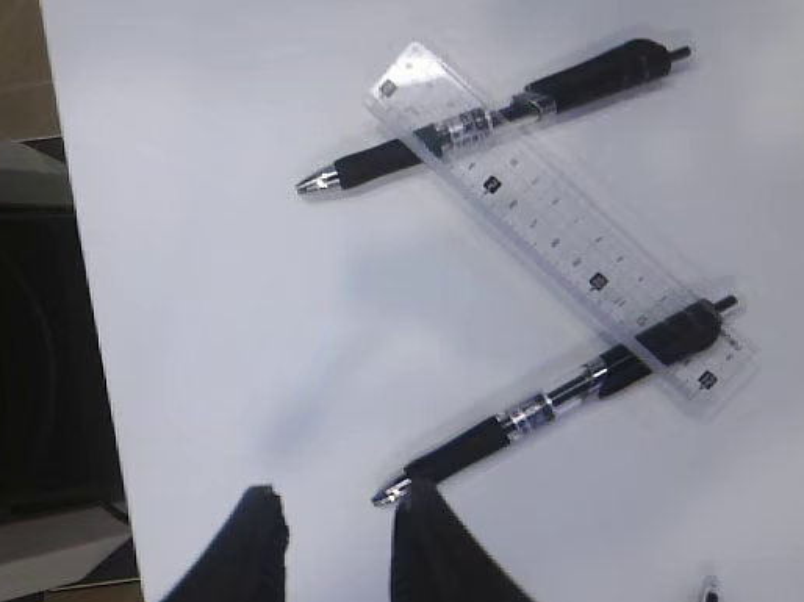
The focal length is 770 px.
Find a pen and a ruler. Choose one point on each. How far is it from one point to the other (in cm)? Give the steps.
Pen: at (640, 61), depth ≈ 27.5 cm
Ruler: at (543, 218), depth ≈ 27.4 cm
Difference in the image plane ≈ 6.5 cm
Depth difference = 27.5 − 27.4 = 0.1 cm
Straight-line distance = √(difference in the image plane² + depth difference²) = √(6.5² + 0.1²) = 6.5 cm
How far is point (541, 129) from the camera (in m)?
0.287
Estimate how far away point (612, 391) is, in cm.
27.7
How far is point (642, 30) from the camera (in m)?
0.285
